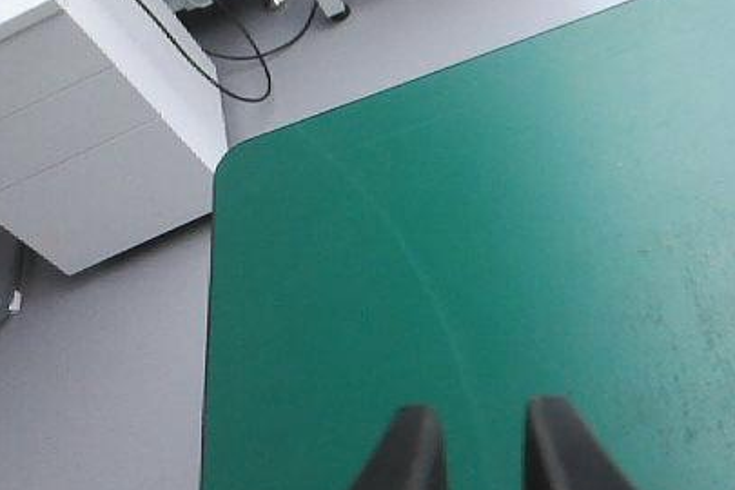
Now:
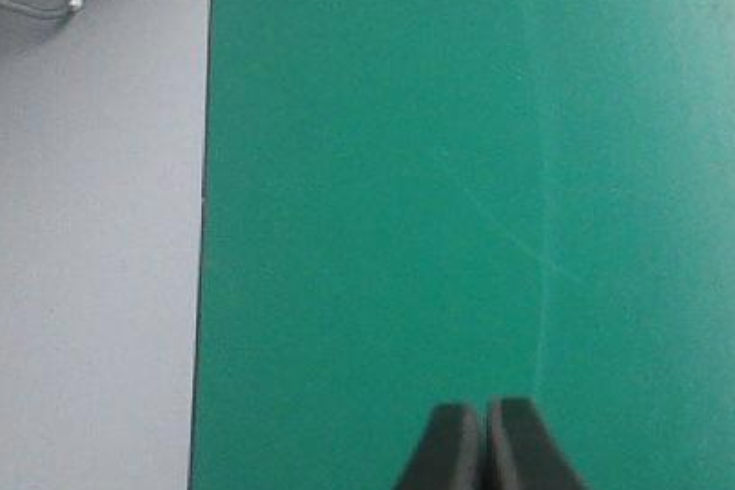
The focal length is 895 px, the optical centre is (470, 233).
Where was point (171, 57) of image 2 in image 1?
[111, 358]
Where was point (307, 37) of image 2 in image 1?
[295, 424]
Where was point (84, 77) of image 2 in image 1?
[20, 380]
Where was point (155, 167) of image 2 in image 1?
[89, 472]
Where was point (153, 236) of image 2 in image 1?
out of view
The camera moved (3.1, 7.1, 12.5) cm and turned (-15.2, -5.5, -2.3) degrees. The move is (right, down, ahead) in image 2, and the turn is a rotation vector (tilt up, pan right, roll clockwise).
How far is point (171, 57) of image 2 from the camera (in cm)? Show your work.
Same point in image 1: (111, 358)
Lens distortion: small
Corrected for the turn = (111, 358) rotated by (15.2, 5.5, 2.3) degrees = (208, 106)
Disparity in y = 106 - 57 = 49 px
Pixels from centre = 106 - 233 = -127 px
Depth = (focal length · move down - pixels from centre · move ahead) / disparity = (895 · 7.1 - (-127) · 12.5) / 49 = (6354.5 - (-1587.5)) / 49 = 7942 / 49 = 162.1 cm
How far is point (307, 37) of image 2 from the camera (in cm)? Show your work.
Same point in image 1: (295, 424)
Lens distortion: small
Corrected for the turn = (295, 424) rotated by (15.2, 5.5, 2.3) degrees = (383, 177)
Disparity in y = 177 - 37 = 140 px
Pixels from centre = 177 - 233 = -56 px
Depth = (focal length · move down - pixels from centre · move ahead) / disparity = (895 · 7.1 - (-56) · 12.5) / 140 = (6354.5 - (-700)) / 140 = 7054.5 / 140 = 50.4 cm
